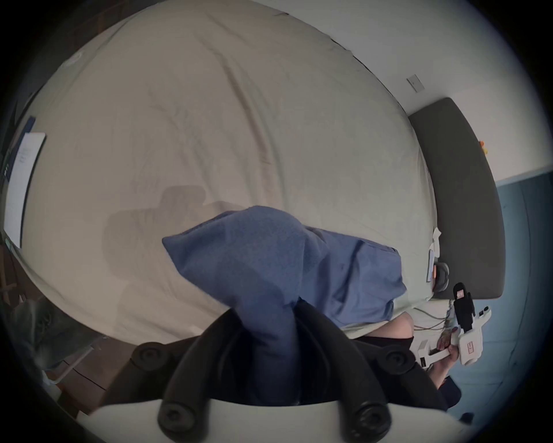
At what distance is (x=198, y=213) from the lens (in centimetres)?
17.9

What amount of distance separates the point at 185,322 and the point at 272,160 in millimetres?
247

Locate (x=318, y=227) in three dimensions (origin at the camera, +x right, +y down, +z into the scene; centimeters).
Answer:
(6.5, 0.9, 25.2)

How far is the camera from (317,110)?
29.6cm

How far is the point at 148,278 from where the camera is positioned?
0.143 metres

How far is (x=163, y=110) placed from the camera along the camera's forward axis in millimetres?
163

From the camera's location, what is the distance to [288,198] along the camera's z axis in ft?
0.766

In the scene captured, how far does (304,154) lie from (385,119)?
592 mm

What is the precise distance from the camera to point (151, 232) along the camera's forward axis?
0.498 ft

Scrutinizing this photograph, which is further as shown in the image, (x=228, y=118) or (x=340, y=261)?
(x=340, y=261)

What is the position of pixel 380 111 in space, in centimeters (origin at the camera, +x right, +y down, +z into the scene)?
(45.6, -48.6, 51.3)

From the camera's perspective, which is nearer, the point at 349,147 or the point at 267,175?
the point at 267,175

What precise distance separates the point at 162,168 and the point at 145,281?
0.136 meters

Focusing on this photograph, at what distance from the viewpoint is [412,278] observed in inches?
16.76

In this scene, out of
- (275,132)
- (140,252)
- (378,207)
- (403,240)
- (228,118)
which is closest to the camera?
(140,252)

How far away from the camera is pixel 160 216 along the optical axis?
159mm

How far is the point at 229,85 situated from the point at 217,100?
4.7 cm

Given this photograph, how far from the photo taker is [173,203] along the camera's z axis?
0.167 meters

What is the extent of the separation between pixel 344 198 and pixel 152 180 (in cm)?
30.5

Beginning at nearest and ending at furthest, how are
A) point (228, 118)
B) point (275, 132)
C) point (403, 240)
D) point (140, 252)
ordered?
point (140, 252), point (228, 118), point (275, 132), point (403, 240)

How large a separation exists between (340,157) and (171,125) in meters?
0.304

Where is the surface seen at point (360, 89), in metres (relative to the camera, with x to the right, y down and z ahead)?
(0.340, -0.537, 0.463)

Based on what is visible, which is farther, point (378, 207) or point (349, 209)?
point (378, 207)
